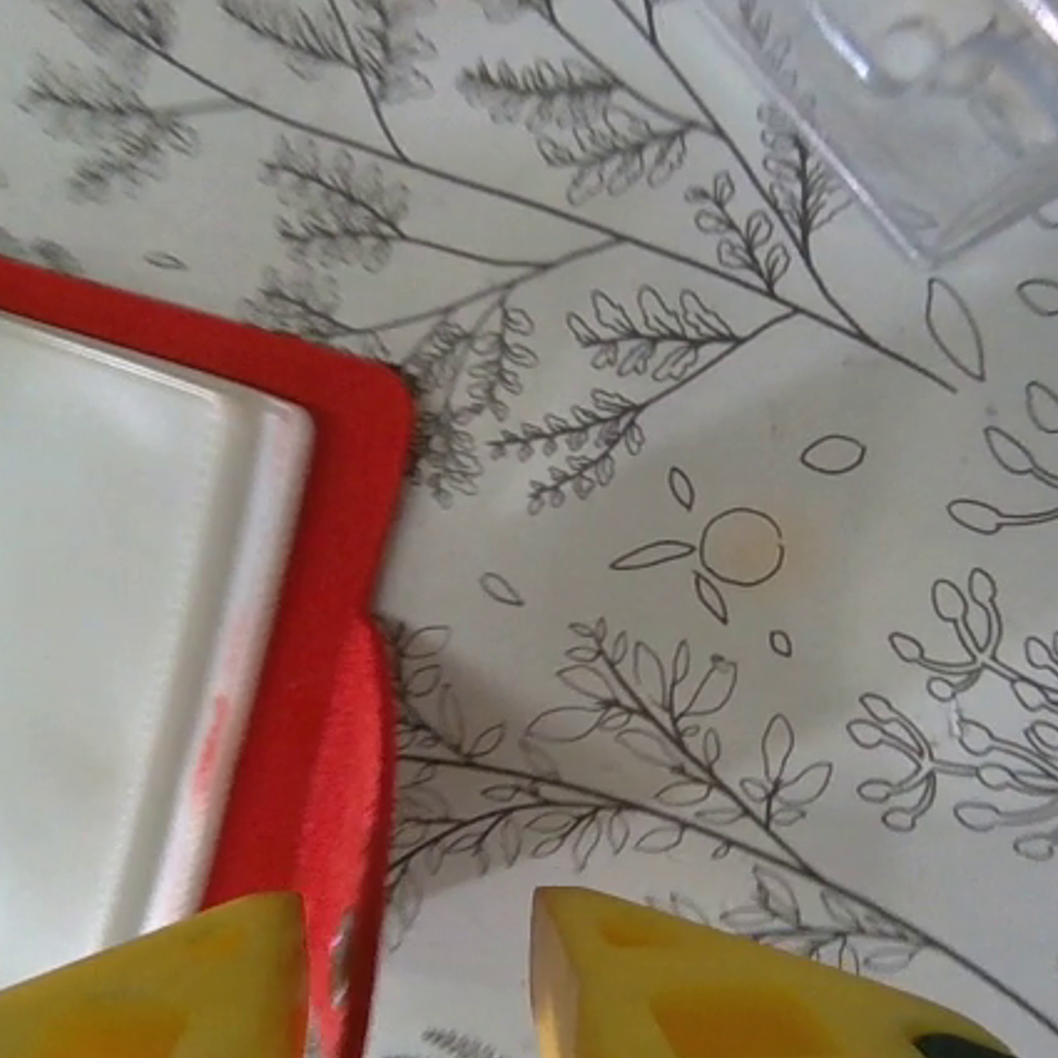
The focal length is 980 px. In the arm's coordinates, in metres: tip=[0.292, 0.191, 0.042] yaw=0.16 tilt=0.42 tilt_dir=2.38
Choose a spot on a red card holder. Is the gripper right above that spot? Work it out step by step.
Red card holder: at (314, 767)
Going straight down, the gripper lands at: (478, 825)
Offset right in the picture ≈ -0.021 m
Offset up in the picture ≈ 0.006 m
Picture right, in the arm's axes = (cos(yaw), sin(yaw)) = (cos(0.16), sin(0.16)) = (0.987, 0.159)
Picture up, in the arm's axes = (-sin(yaw), cos(yaw)) = (-0.159, 0.987)
Move = offset right × picture right + offset up × picture up = -0.021 × (0.987, 0.159) + 0.006 × (-0.159, 0.987) = (-0.022, 0.003) m
New position = tip + move = (0.292, 0.191) + (-0.022, 0.003) = (0.270, 0.194) m
Length of the move = √((-0.022)² + 0.003²) = 0.022 m
Lined up (within 0.02 m)? 0.022 ≥ 0.02, so no
